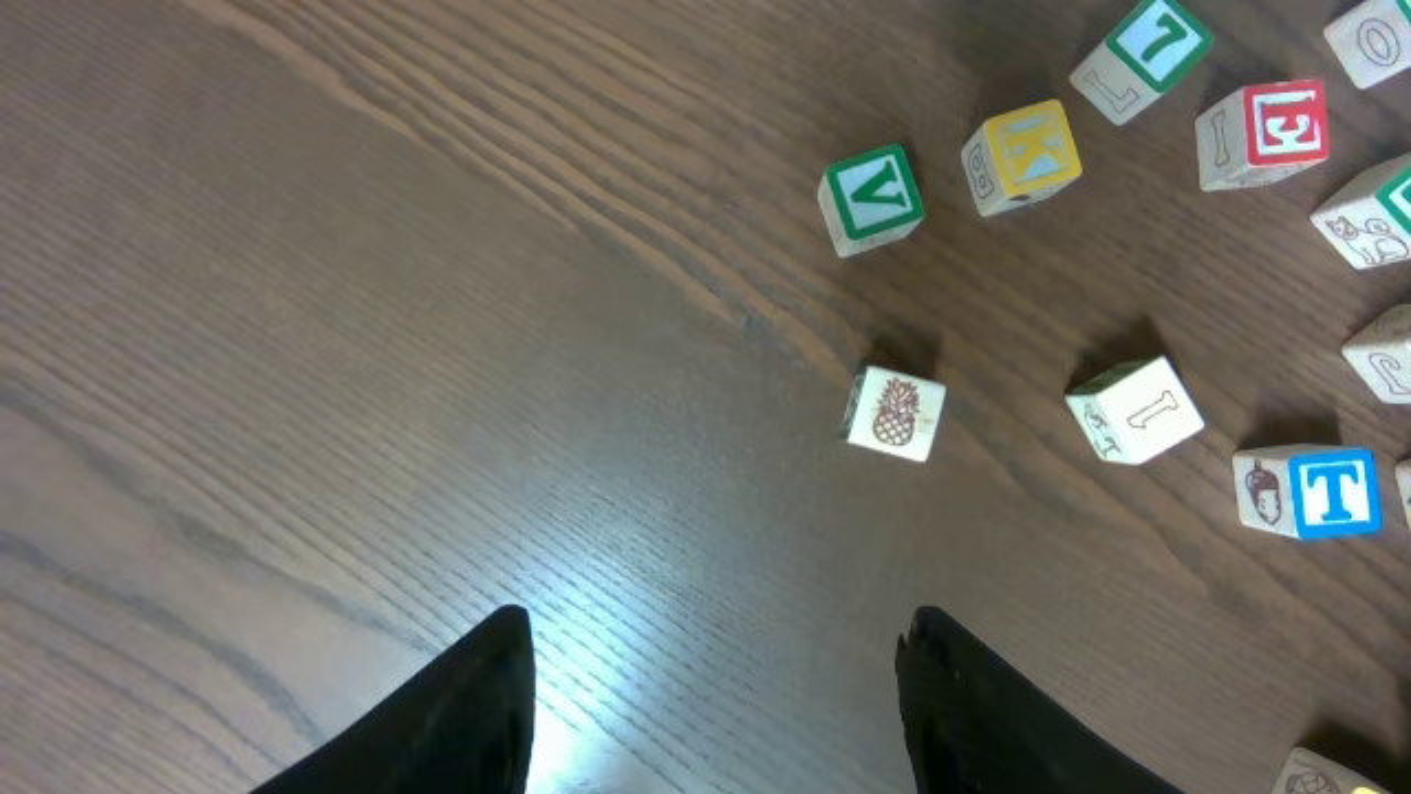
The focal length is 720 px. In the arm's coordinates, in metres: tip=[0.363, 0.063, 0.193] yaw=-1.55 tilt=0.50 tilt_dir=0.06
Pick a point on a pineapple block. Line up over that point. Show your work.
Pineapple block: pixel (894, 406)
Going straight down, the gripper lands at: (718, 499)
Offset right in the picture ≈ 0.065 m
Offset up in the picture ≈ 0.039 m
Picture right, in the arm's axes = (cos(yaw), sin(yaw)) = (cos(-1.55), sin(-1.55)) = (0.021, -1.000)
Picture up, in the arm's axes = (-sin(yaw), cos(yaw)) = (1.000, 0.021)
Move = offset right * picture right + offset up * picture up = 0.065 * (0.021, -1.000) + 0.039 * (1.000, 0.021) = (0.040, -0.064) m
New position = tip + move = (0.363, 0.063) + (0.040, -0.064) = (0.403, -0.001) m
Length of the move = sqrt(0.040^2 + (-0.064)^2) = 0.075 m
Lined up before moving (within 0.02 m)? 0.075 >= 0.02, so no
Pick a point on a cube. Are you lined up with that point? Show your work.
Cube: pixel (1134, 409)
Going straight down, the gripper lands at: (718, 499)
Offset right in the picture ≈ 0.152 m
Offset up in the picture ≈ 0.038 m
Picture right, in the arm's axes = (cos(yaw), sin(yaw)) = (cos(-1.55), sin(-1.55)) = (0.021, -1.000)
Picture up, in the arm's axes = (-sin(yaw), cos(yaw)) = (1.000, 0.021)
Move = offset right * picture right + offset up * picture up = 0.152 * (0.021, -1.000) + 0.038 * (1.000, 0.021) = (0.041, -0.151) m
New position = tip + move = (0.363, 0.063) + (0.041, -0.151) = (0.404, -0.088) m
Length of the move = sqrt(0.041^2 + (-0.151)^2) = 0.156 m
Lined up (within 0.02 m)? 0.156 >= 0.02, so no
